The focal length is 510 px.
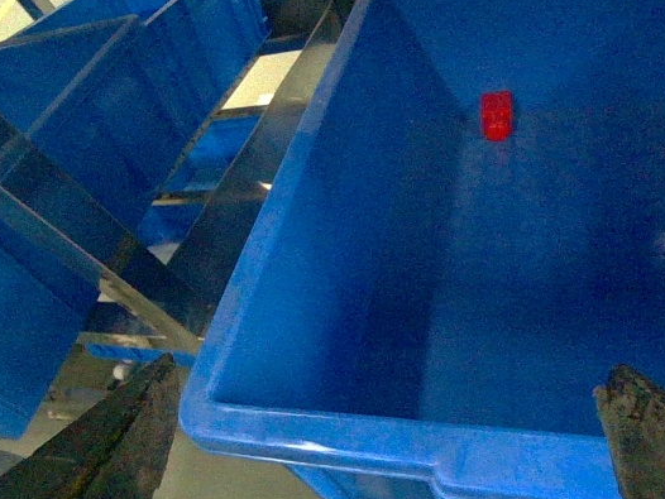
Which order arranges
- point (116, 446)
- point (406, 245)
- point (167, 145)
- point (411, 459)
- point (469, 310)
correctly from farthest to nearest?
point (167, 145) → point (406, 245) → point (469, 310) → point (411, 459) → point (116, 446)

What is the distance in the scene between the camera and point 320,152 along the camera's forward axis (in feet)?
1.16

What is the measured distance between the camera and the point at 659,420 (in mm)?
81

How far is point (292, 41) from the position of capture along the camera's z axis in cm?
97.6

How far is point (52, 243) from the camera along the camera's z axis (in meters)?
0.36

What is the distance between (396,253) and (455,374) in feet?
0.46

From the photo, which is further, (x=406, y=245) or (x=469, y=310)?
(x=406, y=245)

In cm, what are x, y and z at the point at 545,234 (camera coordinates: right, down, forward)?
(19.5, -1.4, 45.5)

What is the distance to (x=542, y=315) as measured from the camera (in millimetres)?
403

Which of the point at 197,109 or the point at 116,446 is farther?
the point at 197,109

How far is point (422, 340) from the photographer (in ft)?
1.37

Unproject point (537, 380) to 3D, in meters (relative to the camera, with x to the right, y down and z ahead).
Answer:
(0.153, 0.098, 0.369)

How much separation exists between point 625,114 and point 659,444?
0.55 metres

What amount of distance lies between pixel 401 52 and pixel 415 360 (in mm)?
326

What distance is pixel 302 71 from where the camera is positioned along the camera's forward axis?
0.79m

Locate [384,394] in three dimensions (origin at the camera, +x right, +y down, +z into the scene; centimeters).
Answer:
(4.2, 11.5, 39.5)

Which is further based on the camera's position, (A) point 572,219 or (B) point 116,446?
(A) point 572,219

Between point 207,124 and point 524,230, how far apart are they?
0.54 metres

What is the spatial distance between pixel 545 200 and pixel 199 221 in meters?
0.35

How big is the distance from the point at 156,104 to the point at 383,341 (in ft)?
1.51

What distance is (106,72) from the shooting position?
0.58 m

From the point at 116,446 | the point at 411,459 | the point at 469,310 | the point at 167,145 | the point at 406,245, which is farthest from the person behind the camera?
the point at 167,145

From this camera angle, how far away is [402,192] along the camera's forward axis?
0.54 m
